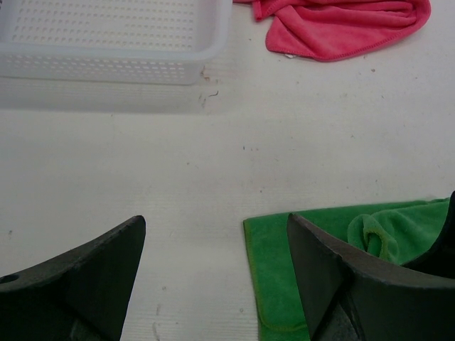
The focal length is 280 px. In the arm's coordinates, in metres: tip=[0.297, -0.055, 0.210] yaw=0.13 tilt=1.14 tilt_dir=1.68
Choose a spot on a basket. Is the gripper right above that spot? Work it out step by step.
Basket: pixel (107, 67)
Spot straight below the gripper: (212, 241)
Offset right in the picture ≈ -0.132 m
Offset up in the picture ≈ 0.199 m
Picture right, in the arm's axes = (cos(yaw), sin(yaw)) = (cos(0.13), sin(0.13)) = (0.992, 0.130)
Picture up, in the arm's axes = (-sin(yaw), cos(yaw)) = (-0.130, 0.992)
Move = offset right × picture right + offset up × picture up = -0.132 × (0.992, 0.130) + 0.199 × (-0.130, 0.992) = (-0.157, 0.180) m
New position = tip + move = (0.297, -0.055) + (-0.157, 0.180) = (0.140, 0.125) m
Distance to move = √((-0.157)² + 0.180²) = 0.239 m
Lined up (within 0.02 m)? 0.239 ≥ 0.02, so no
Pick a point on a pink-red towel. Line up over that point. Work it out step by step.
Pink-red towel: pixel (341, 24)
Spot straight below the gripper: (212, 241)
Offset right in the picture ≈ 0.199 m
Offset up in the picture ≈ 0.340 m
Picture right, in the arm's axes = (cos(yaw), sin(yaw)) = (cos(0.13), sin(0.13)) = (0.992, 0.130)
Picture up, in the arm's axes = (-sin(yaw), cos(yaw)) = (-0.130, 0.992)
Move = offset right × picture right + offset up × picture up = 0.199 × (0.992, 0.130) + 0.340 × (-0.130, 0.992) = (0.153, 0.363) m
New position = tip + move = (0.297, -0.055) + (0.153, 0.363) = (0.450, 0.308) m
Distance to move = √(0.153² + 0.363²) = 0.394 m
Already lined up (within 0.02 m)? 0.394 ≥ 0.02, so no
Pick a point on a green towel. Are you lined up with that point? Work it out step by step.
Green towel: pixel (270, 263)
Spot straight below the gripper: (212, 241)
Offset right in the picture ≈ 0.070 m
Offset up in the picture ≈ -0.026 m
Picture right, in the arm's axes = (cos(yaw), sin(yaw)) = (cos(0.13), sin(0.13)) = (0.992, 0.130)
Picture up, in the arm's axes = (-sin(yaw), cos(yaw)) = (-0.130, 0.992)
Move = offset right × picture right + offset up × picture up = 0.070 × (0.992, 0.130) + (-0.026) × (-0.130, 0.992) = (0.073, -0.017) m
New position = tip + move = (0.297, -0.055) + (0.073, -0.017) = (0.370, -0.072) m
Distance to move = √(0.073² + (-0.017)²) = 0.075 m
Lined up (within 0.02 m)? 0.075 ≥ 0.02, so no
